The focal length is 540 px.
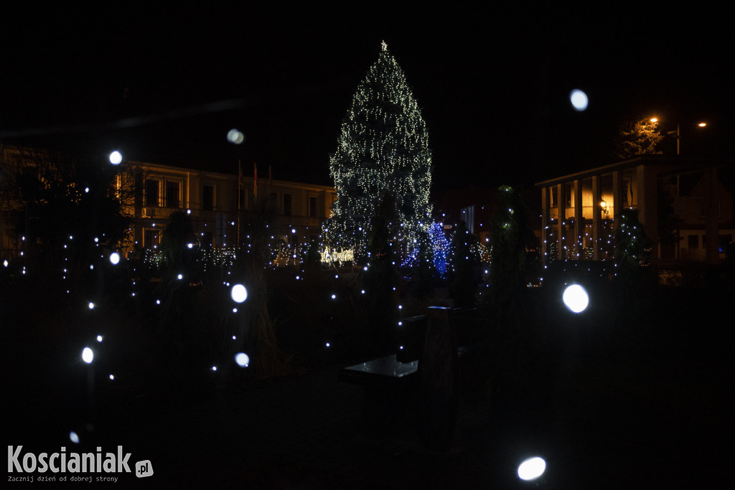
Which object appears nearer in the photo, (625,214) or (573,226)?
(625,214)

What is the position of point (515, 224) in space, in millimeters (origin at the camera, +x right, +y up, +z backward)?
(1373, 187, -5062)

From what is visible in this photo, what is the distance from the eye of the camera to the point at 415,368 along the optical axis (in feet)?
18.6

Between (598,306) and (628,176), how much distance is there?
20255 millimetres

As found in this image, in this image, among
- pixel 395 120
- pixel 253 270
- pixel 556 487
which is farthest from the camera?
pixel 395 120

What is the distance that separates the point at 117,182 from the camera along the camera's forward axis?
1438 centimetres

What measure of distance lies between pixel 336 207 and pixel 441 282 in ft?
21.9

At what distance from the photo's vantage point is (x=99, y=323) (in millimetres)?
6727

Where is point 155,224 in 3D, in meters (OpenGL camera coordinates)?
(-12.20, 1.20, -31.27)

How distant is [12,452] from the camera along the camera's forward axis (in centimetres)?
489

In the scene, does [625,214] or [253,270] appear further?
[625,214]

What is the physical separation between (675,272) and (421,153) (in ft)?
50.0

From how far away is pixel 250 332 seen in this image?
7.70m

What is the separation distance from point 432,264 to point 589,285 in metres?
7.86

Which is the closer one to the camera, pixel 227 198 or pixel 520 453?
pixel 520 453

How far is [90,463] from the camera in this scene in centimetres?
470

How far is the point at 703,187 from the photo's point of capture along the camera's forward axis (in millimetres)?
37062

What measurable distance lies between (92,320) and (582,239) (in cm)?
2670

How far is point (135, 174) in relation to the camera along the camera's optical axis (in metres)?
14.3

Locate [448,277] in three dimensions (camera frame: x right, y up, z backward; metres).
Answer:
(3.16, -1.25, -21.08)

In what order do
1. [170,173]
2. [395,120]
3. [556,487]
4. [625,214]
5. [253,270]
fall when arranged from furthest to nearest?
1. [170,173]
2. [395,120]
3. [625,214]
4. [253,270]
5. [556,487]

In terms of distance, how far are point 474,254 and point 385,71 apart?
578 inches

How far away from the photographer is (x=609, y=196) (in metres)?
33.6
